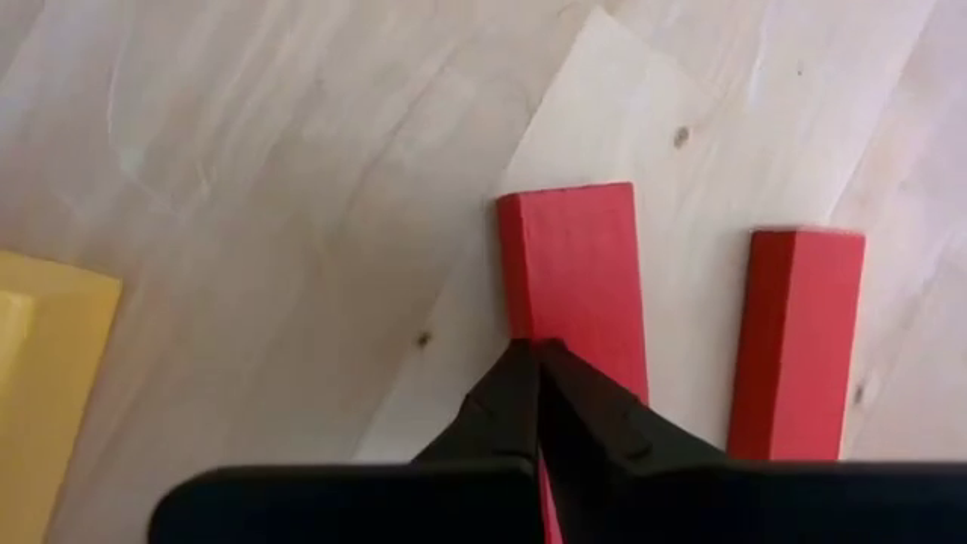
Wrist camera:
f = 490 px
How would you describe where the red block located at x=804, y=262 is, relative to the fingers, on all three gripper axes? 2.5 inches to the right, 0.8 inches up, 0.4 inches forward.
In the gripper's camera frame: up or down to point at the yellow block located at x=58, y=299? Up.
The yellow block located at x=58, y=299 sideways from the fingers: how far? 2.8 inches to the left.
